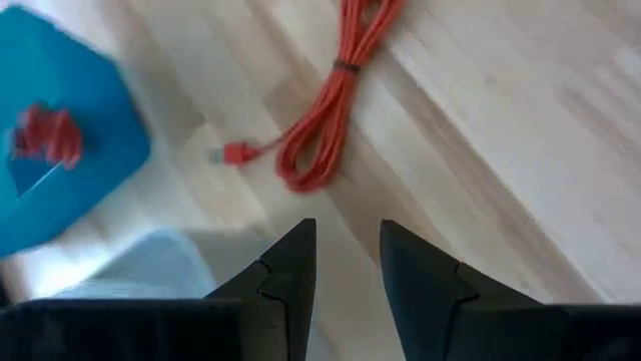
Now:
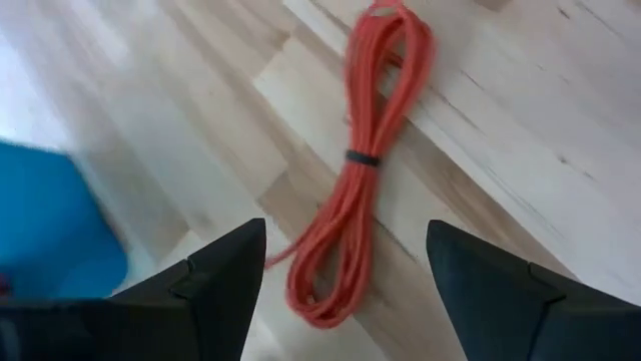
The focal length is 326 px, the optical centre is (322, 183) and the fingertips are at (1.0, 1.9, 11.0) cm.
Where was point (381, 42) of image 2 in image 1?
out of view
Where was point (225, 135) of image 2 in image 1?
[244, 48]
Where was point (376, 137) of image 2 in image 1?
[356, 50]
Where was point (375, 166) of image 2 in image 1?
[353, 73]
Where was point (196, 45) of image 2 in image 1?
out of view
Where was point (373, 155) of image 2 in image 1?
[352, 63]
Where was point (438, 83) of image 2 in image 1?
[408, 19]
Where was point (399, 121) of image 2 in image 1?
[375, 40]
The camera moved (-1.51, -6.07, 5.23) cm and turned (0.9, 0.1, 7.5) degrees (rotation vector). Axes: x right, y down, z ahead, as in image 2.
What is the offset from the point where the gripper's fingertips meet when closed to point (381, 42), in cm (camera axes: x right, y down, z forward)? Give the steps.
Same point in image 1: out of view, so can't triangulate
Depth ≈ 14.8 cm
Right of the camera = (x − centre x) × depth ÷ focal length = (381 − 322) × 14.8 ÷ 326 = 2.7 cm
Down from the camera = (y − centre y) × depth ÷ focal length = (42 − 183) × 14.8 ÷ 326 = -6.4 cm
From the fingertips = (right, down, depth) − fingertips = (2.7, -6.4, 14.8) − (1.0, 1.9, 11.0) = (1.7, -8.3, 3.8) cm
Would the fingertips close on that exact spot? no
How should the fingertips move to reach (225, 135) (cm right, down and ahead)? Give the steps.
Same point in image 1: (244, 48)
Lens distortion: small
With the camera's turn undone = (244, 48) rotated by (-0.9, -0.1, -7.5) degrees = (227, 65)
Shift in y = 65 − 135 = -70 px
Pixels from centre = 65 − 183 = -118 px
Depth = (focal length × move down − pixels from centre × move ahead) ÷ shift = (326 × (-6.07) − (-118) × 5.23) ÷ (-70) = (-1978.82 − (-617.14)) ÷ (-70) = -1361.68 ÷ (-70) = 19.5 cm
Right of the camera = (x − centre x) × depth ÷ focal length = (225 − 322) × 19.5 ÷ 326 = -5.8 cm
Down from the camera = (y − centre y) × depth ÷ focal length = (135 − 183) × 19.5 ÷ 326 = -2.9 cm
From the fingertips = (right, down, depth) − fingertips = (-5.8, -2.9, 19.5) − (1.0, 1.9, 11.0) = (-6.8, -4.8, 8.5) cm
Would the fingertips close on that exact spot? no
